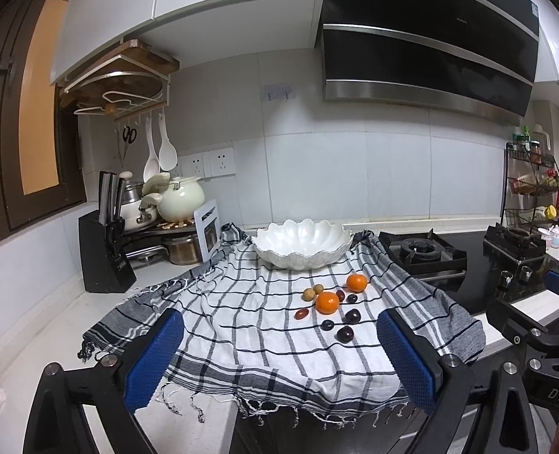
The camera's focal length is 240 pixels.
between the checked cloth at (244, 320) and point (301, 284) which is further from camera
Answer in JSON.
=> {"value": "point (301, 284)"}
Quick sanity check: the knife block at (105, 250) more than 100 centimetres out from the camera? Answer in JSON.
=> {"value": false}
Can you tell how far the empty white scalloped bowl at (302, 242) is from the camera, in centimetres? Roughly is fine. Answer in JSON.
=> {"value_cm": 76}
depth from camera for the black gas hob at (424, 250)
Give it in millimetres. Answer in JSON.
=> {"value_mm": 543}
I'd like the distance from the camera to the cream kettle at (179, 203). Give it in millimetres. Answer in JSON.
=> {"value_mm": 658}
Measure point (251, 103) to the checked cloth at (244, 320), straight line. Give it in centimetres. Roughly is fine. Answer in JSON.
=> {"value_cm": 65}
